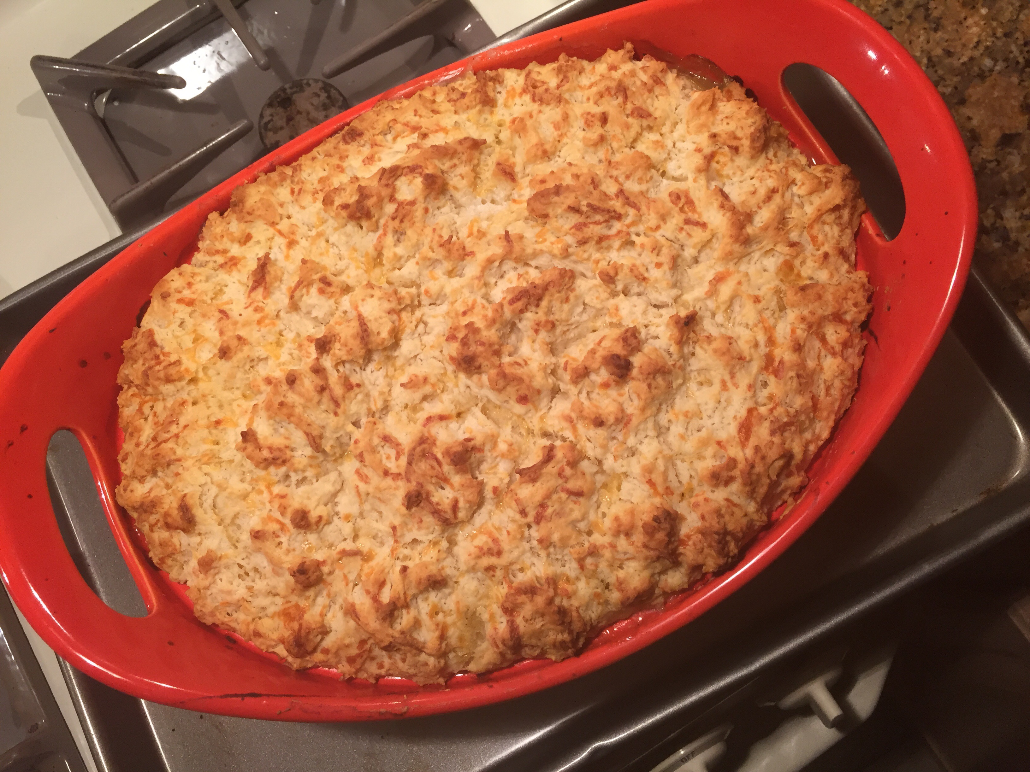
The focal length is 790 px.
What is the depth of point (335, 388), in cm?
31.2
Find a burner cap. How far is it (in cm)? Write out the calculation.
Pixel: (298, 110)
Opposite edges: (257, 132), (338, 89)
Apparent span = √((338 - 257)² + (132 - 89)²) = 92 px
Real span ≈ 4.9 cm
Depth = focal length × real span / apparent span = 790 × 4.9 / 92 = 42.1 cm
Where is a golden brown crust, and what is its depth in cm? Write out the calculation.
Pixel: (494, 371)
Opposite edges: (143, 530), (859, 201)
Apparent span = √((859 - 143)² + (530 - 201)²) = 788 px
Real span ≈ 31.5 cm
Depth = focal length × real span / apparent span = 790 × 31.5 / 788 = 31.6 cm
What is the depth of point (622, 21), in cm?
35.0
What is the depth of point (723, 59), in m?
0.360
